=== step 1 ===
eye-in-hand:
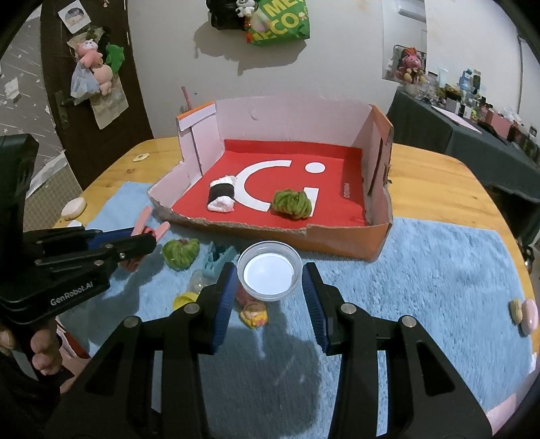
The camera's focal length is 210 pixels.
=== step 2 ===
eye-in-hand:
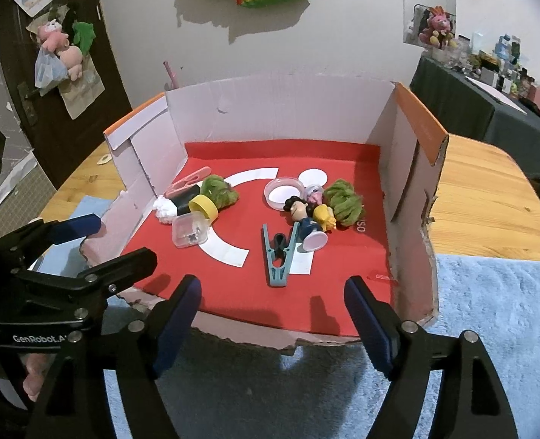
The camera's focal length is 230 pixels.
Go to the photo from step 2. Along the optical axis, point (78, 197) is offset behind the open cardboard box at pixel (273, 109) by 8.6 centimeters.
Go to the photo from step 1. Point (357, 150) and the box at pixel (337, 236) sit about 21.1 centimeters from each other.
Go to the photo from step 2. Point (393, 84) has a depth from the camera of 18.3 centimeters.
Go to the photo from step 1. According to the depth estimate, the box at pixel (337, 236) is 16.8 centimeters from the camera.
